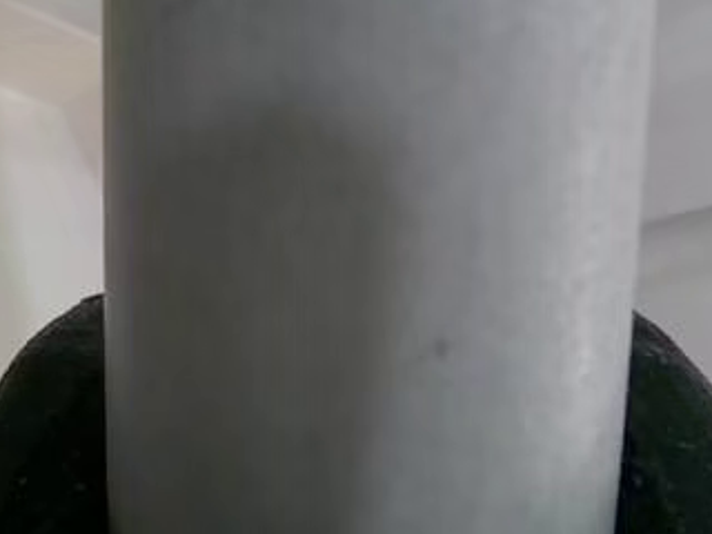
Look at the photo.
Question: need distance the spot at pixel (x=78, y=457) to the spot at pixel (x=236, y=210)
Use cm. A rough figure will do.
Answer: 2 centimetres.

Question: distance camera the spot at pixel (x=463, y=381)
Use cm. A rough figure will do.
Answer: 6 centimetres.

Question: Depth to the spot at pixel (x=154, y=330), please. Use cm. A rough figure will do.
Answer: 6 centimetres.

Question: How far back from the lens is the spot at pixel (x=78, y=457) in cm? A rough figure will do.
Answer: 6 centimetres.

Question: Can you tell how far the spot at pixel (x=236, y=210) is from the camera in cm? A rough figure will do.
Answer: 6 centimetres.

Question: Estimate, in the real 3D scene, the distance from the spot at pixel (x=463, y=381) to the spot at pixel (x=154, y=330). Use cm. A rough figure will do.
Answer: 2 centimetres.

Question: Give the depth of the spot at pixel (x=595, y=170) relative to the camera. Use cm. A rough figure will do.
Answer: 6 centimetres.

